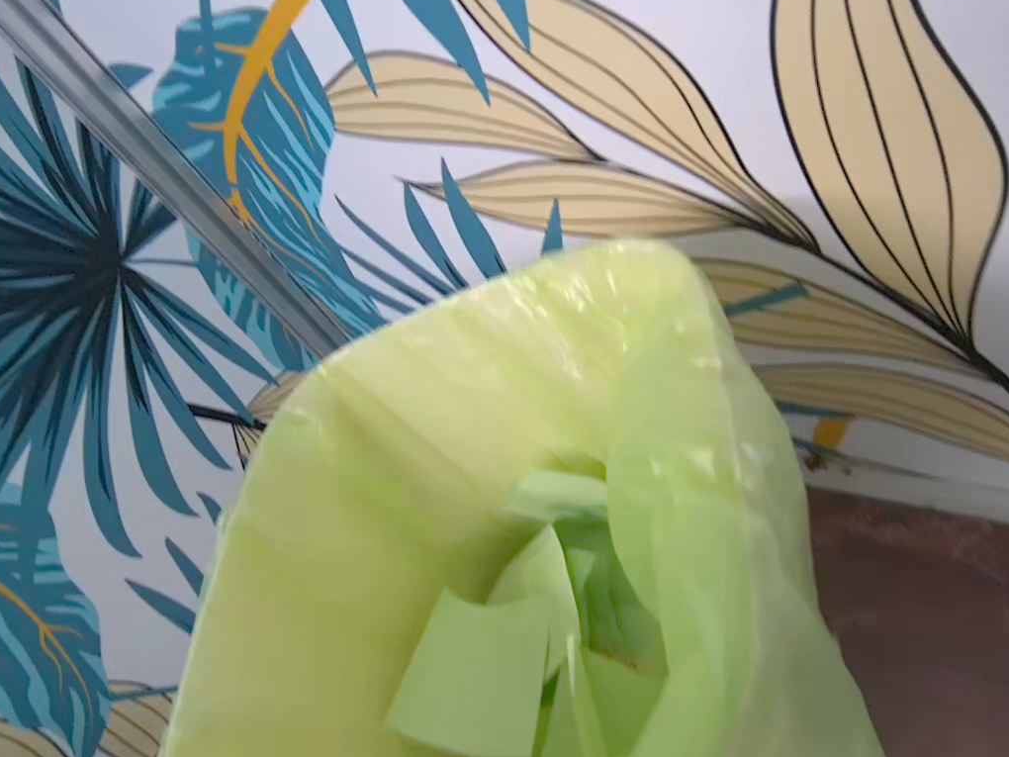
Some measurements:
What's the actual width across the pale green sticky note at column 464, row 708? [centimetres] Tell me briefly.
6.9 cm, roughly.
